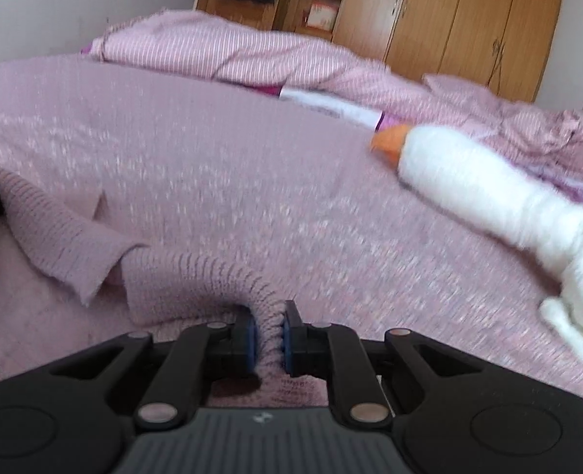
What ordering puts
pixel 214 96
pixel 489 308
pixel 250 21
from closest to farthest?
pixel 489 308 < pixel 214 96 < pixel 250 21

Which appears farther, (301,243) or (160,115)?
(160,115)

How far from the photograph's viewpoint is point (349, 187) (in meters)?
0.487

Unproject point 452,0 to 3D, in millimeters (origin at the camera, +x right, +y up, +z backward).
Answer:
(1234, 1726, -2072)

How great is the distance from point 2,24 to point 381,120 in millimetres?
2018

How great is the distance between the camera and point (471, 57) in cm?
225.9

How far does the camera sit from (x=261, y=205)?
37.2cm

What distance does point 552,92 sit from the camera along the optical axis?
198.7cm

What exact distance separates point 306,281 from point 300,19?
123.10 inches

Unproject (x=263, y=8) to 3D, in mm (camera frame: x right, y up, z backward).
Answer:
(-225, 2096, -2835)

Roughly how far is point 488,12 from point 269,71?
7.378 feet

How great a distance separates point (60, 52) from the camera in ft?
5.870

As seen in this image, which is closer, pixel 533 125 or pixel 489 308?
pixel 489 308

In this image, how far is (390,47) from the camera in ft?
7.797

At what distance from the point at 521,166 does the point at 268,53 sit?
85.1cm

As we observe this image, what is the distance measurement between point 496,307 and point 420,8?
2.661 metres

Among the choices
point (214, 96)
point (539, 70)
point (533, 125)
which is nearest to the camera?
point (214, 96)

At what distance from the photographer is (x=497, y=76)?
2263 millimetres

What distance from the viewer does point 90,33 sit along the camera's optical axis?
6.472ft

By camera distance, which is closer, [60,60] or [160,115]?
[160,115]

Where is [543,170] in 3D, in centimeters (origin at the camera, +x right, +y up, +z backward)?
(81.5, 20.2, -94.3)

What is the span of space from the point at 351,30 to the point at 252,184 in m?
2.541

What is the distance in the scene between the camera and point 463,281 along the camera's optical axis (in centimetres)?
34.4
